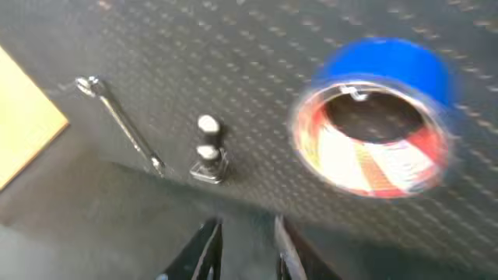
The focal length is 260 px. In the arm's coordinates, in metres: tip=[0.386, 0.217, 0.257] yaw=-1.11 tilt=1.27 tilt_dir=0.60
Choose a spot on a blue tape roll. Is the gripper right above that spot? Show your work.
Blue tape roll: at (373, 124)
Where the gripper would land: below the picture
Gap right in the picture ≈ 0.071 m
Gap up in the picture ≈ 0.098 m
Picture right, in the arm's axes = (cos(yaw), sin(yaw)) = (cos(-1.11), sin(-1.11)) = (0.445, -0.896)
Picture up, in the arm's axes = (-sin(yaw), cos(yaw)) = (0.896, 0.445)
Move = gap right × picture right + gap up × picture up = 0.071 × (0.445, -0.896) + 0.098 × (0.896, 0.445) = (0.119, -0.020) m
Goal = tip + move = (0.386, 0.217) + (0.119, -0.020) = (0.505, 0.197) m
Distance to move = √(0.119² + (-0.020)²) = 0.121 m
Lined up (within 0.02 m)? 0.121 ≥ 0.02, so no
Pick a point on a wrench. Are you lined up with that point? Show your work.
Wrench: at (120, 124)
Where the gripper would land: below the picture
Gap right in the picture ≈ -0.287 m
Gap up in the picture ≈ 0.269 m
Picture right, in the arm's axes = (cos(yaw), sin(yaw)) = (cos(-1.11), sin(-1.11)) = (0.445, -0.896)
Picture up, in the arm's axes = (-sin(yaw), cos(yaw)) = (0.896, 0.445)
Move = gap right × picture right + gap up × picture up = -0.287 × (0.445, -0.896) + 0.269 × (0.896, 0.445) = (0.113, 0.377) m
Goal = tip + move = (0.386, 0.217) + (0.113, 0.377) = (0.499, 0.594) m
Distance to move = √(0.113² + 0.377²) = 0.394 m
Lined up (within 0.02 m)? 0.394 ≥ 0.02, so no
